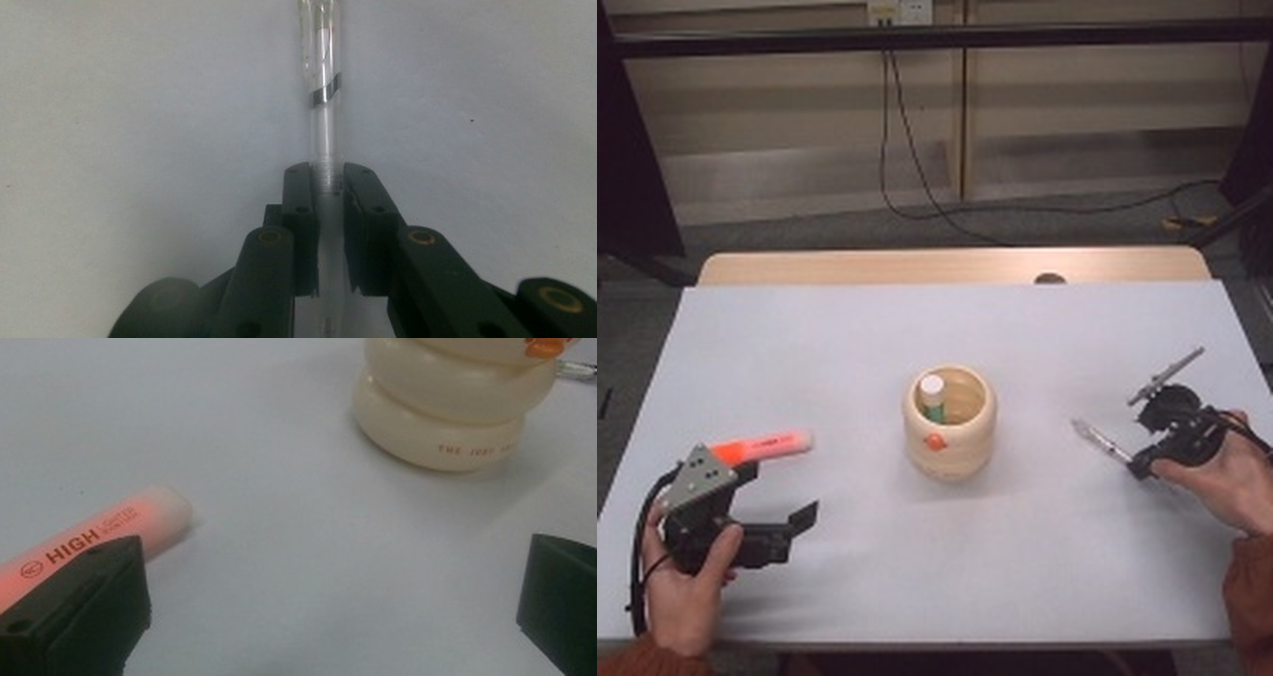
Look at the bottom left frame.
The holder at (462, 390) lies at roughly 7.8 inches from the camera.
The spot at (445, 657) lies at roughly 6.2 inches from the camera.
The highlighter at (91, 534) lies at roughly 6.2 inches from the camera.
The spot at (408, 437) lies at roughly 8.7 inches from the camera.
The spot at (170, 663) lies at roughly 5.5 inches from the camera.
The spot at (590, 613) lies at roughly 2.9 inches from the camera.
